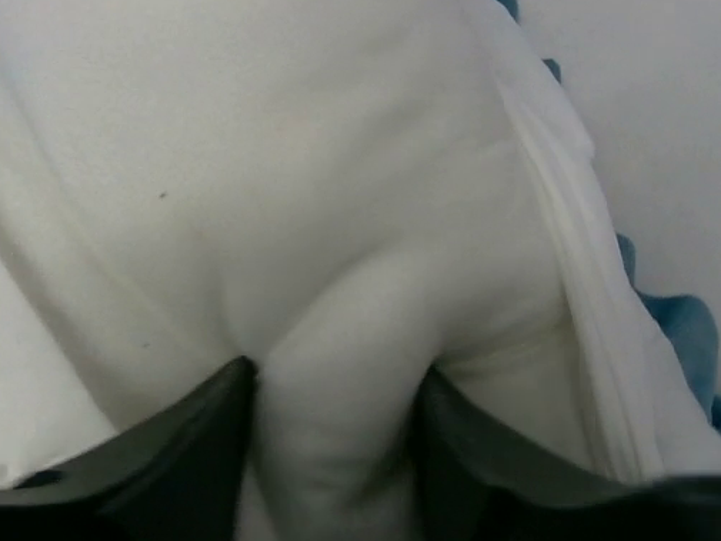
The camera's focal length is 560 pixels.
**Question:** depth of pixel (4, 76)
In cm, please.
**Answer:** 15.5 centimeters.

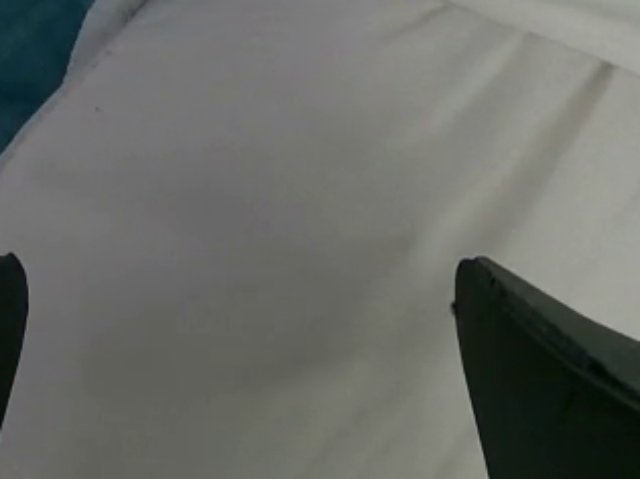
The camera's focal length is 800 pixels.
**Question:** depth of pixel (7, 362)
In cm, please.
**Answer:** 13.8 centimeters.

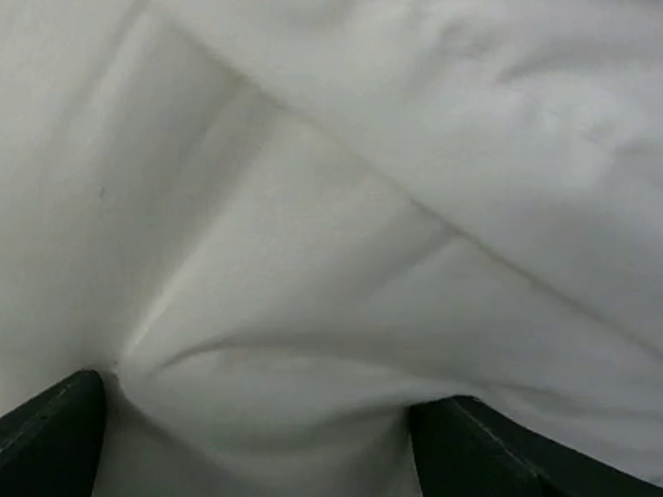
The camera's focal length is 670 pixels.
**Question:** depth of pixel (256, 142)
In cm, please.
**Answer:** 14.8 centimeters.

